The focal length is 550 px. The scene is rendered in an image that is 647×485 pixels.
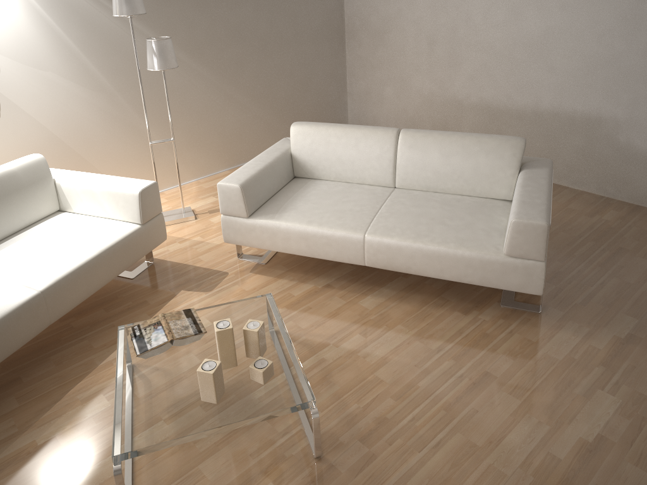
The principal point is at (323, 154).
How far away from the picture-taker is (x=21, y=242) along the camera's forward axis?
9.67 feet

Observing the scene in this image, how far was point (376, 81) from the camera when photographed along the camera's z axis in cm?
545

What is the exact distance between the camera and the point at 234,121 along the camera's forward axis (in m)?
4.90

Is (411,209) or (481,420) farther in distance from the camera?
(411,209)

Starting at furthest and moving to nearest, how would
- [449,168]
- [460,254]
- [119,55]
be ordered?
[119,55], [449,168], [460,254]

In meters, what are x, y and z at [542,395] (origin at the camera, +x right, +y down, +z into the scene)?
(0.91, 1.00, 2.29)

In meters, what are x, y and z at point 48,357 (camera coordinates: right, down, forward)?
(-1.32, 0.98, 2.67)

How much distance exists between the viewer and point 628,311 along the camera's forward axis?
9.16ft

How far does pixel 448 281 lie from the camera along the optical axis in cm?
312

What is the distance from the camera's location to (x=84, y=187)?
323 cm

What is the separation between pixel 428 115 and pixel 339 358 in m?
2.97

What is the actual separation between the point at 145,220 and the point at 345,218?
1138 mm

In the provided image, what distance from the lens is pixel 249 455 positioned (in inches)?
81.9

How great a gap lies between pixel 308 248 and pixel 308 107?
2.61 metres

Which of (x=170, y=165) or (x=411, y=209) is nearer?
(x=411, y=209)

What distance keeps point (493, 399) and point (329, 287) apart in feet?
3.62

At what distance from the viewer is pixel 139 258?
10.2 ft

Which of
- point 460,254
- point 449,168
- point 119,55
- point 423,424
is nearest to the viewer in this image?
point 423,424

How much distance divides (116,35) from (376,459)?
3.29 meters

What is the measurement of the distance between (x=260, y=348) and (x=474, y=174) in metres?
1.64

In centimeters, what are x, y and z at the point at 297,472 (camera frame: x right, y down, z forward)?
(-9, 115, 200)

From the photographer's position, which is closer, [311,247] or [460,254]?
[460,254]

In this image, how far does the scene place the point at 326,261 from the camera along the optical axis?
3.39 metres
